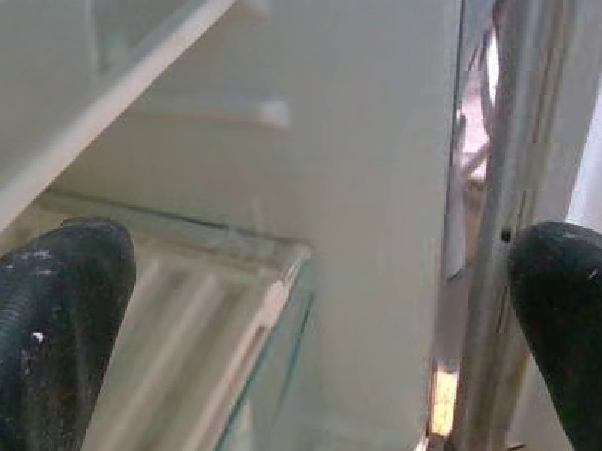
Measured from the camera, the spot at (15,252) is 7.6 cm away.
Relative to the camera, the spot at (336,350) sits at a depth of 44.7 cm.
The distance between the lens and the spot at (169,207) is 38.8 cm.
